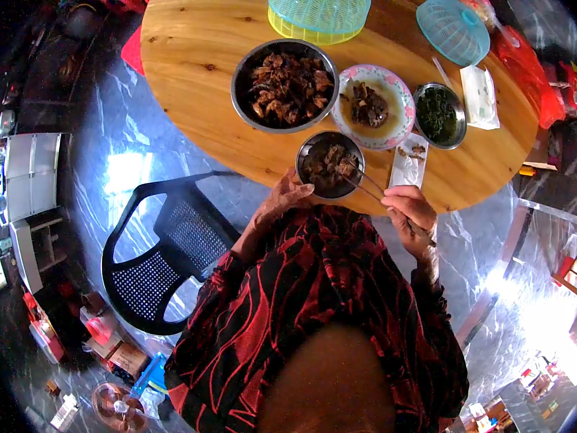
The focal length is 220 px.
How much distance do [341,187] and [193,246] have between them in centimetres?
78.8

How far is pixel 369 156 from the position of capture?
463 mm

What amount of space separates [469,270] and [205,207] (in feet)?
6.058

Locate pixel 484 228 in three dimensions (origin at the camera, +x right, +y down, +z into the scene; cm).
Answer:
(146.7, 9.1, 117.9)

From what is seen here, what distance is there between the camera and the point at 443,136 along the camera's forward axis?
425 millimetres

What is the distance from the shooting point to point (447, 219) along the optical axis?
1165mm

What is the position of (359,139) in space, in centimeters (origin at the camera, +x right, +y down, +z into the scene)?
(15.2, -16.8, 44.3)

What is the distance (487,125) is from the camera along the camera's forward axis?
35.9 cm

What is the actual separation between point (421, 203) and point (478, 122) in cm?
39.2

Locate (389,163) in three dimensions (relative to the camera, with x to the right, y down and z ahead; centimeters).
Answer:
(22.7, -12.1, 45.8)

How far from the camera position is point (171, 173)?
131.7 cm

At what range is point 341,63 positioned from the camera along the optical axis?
44.2cm

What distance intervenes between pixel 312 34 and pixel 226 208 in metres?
1.090

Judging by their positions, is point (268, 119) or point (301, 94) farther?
point (268, 119)

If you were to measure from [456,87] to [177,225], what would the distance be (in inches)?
45.95

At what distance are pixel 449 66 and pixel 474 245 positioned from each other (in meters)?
1.411

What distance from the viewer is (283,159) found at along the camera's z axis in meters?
0.485

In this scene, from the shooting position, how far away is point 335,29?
35.5cm

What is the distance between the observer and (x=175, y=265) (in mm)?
998
